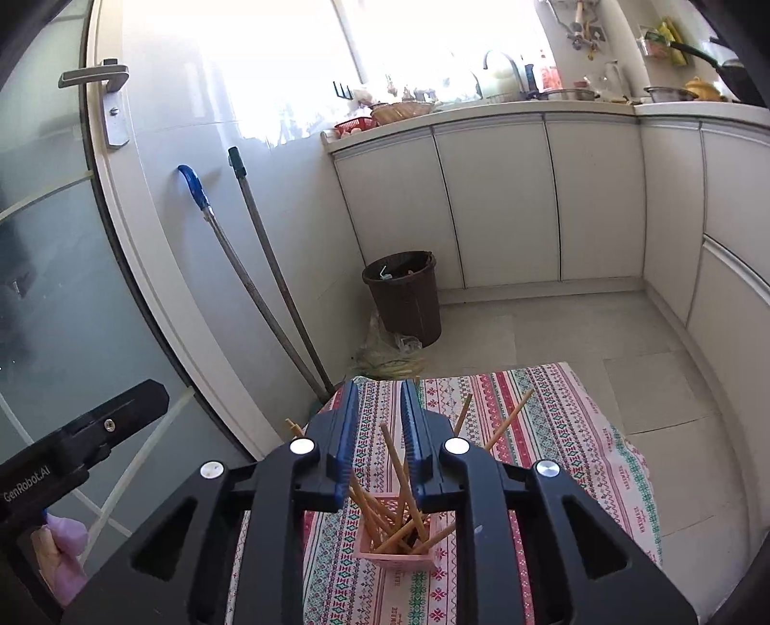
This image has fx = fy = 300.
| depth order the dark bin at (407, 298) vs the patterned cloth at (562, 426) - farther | the dark bin |
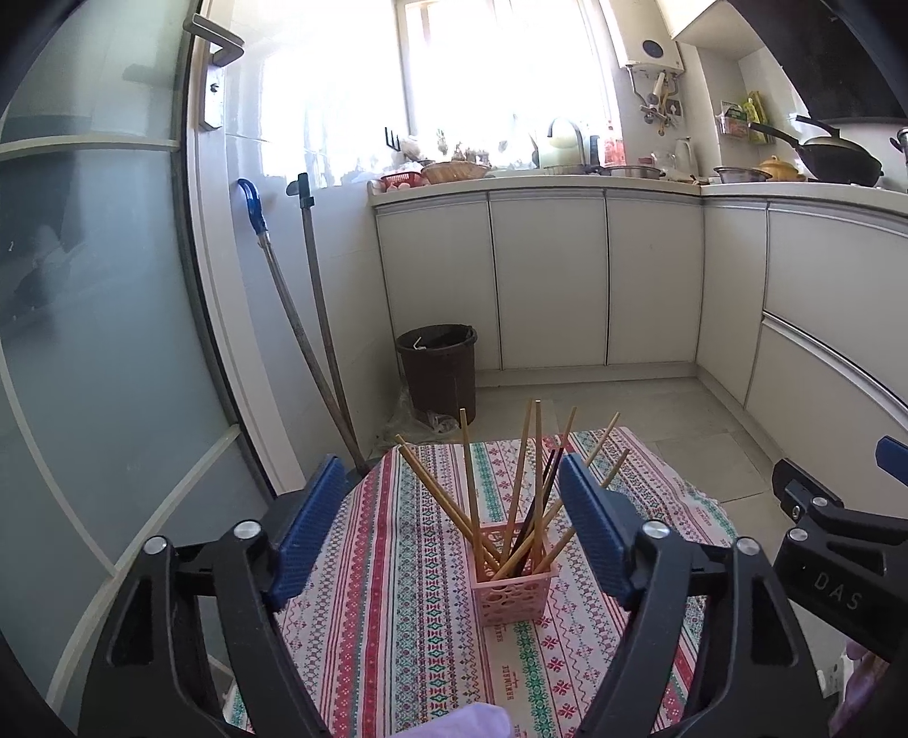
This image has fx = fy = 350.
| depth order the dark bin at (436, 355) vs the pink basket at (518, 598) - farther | the dark bin |
